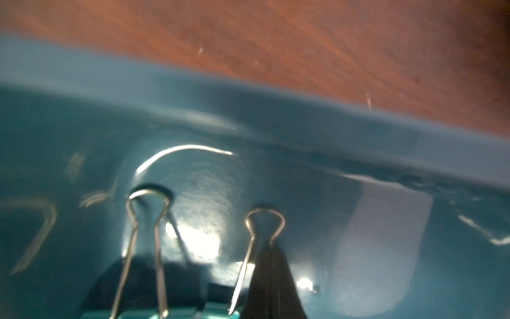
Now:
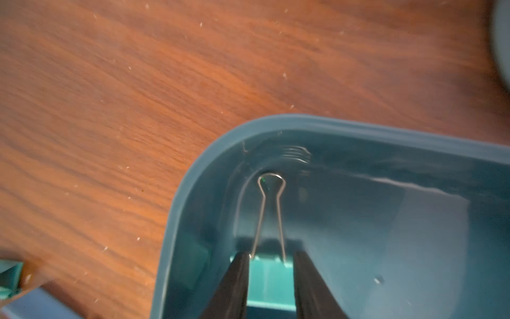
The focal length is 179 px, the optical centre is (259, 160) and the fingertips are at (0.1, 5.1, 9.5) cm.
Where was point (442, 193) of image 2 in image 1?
[403, 188]
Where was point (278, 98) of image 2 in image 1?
[177, 36]
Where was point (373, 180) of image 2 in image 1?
[319, 171]
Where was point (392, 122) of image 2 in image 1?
[351, 82]
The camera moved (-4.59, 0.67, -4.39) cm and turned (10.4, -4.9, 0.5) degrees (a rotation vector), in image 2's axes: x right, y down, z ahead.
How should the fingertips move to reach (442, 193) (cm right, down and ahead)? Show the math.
Match in image 1: (403, 188)
Lens distortion: small
Corrected for the turn = (403, 188) rotated by (-10.4, 4.9, -0.5) degrees = (439, 225)
Parallax in y = 225 - 193 = 32 px
Pixels from centre = 225 - 160 = 65 px
Depth = (focal length · move down - pixels from centre · move ahead) / parallax = (179 · 0.67 - 65 · (-4.39)) / 32 = (119.93 - (-285.35)) / 32 = 405.28 / 32 = 12.7 cm
Right of the camera = (x - centre x) · depth / focal length = (442 - 259) · 12.7 / 179 = 13.0 cm
Down from the camera = (y - centre y) · depth / focal length = (193 - 160) · 12.7 / 179 = 2.3 cm
Offset = (right, down, depth) - fingertips = (13.0, 2.3, 12.7) - (0.1, 5.1, 9.5) = (12.9, -2.8, 3.2) cm
If I closed now, would that point be between the fingertips? no
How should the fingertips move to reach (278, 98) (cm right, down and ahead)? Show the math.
Match in image 1: (177, 36)
Lens distortion: small
Corrected for the turn = (177, 36) rotated by (-10.4, 4.9, -0.5) degrees = (201, 83)
Parallax in x = 201 - 278 = -77 px
Pixels from centre = 201 - 259 = -58 px
Depth = (focal length · move right - pixels from centre · move ahead) / parallax = (179 · (-4.59) - (-58) · (-4.39)) / (-77) = (-821.61 - 254.62) / (-77) = -1076.23 / (-77) = 14.0 cm
Right of the camera ≈ 1.4 cm
Down from the camera ≈ -4.5 cm
Offset = (right, down, depth) - fingertips = (1.4, -4.5, 14.0) - (0.1, 5.1, 9.5) = (1.3, -9.6, 4.5) cm
If I closed now, would that point be between the fingertips? no
